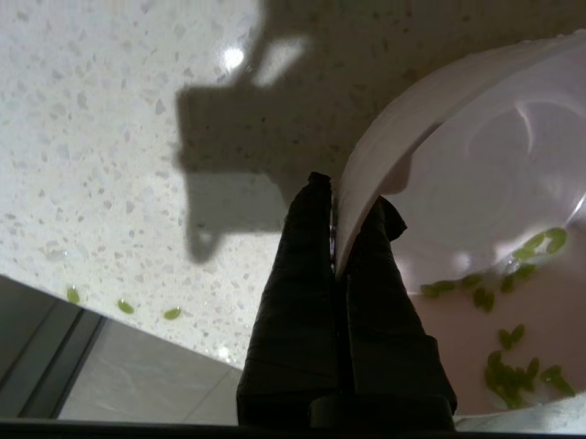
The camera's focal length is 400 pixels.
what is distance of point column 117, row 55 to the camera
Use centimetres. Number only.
12.4

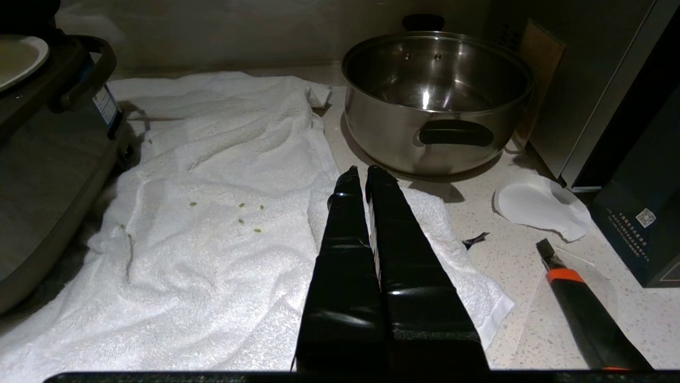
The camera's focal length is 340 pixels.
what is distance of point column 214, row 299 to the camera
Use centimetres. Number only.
32.9

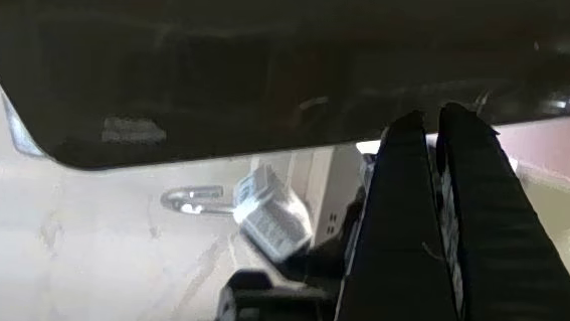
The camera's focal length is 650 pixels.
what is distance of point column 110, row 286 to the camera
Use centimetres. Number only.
159.9

